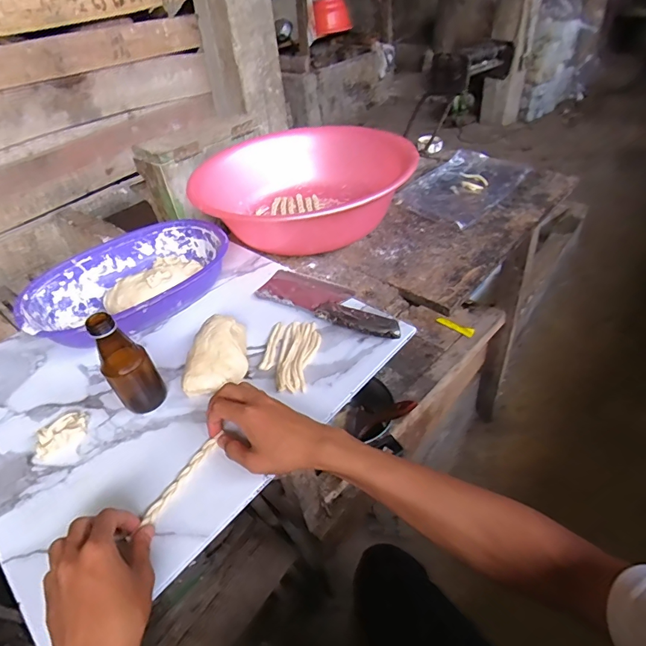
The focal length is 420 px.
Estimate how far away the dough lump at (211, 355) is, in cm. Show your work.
Edge pixels: (213, 315), (213, 393)
True size ≈ 10.1 cm
Size in pixels = 393 - 315 = 78 px
Distance = focal length * true size / size in pixels = 420 * 10.1 / 78 = 54.4 cm
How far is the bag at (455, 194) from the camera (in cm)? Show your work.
Edge pixels: (397, 202), (529, 170)
True size ≈ 28.5 cm
Size in pixels = sqrt((529 - 397)^2 + (202 - 170)^2) = 136 px
Distance = focal length * true size / size in pixels = 420 * 28.5 / 136 = 88.0 cm
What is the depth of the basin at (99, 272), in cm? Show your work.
Edge pixels: (20, 329), (227, 237)
True size ≈ 35.4 cm
Size in pixels = sqrt((227 - 20)^2 + (329 - 237)^2) = 227 px
Distance = focal length * true size / size in pixels = 420 * 35.4 / 227 = 65.5 cm
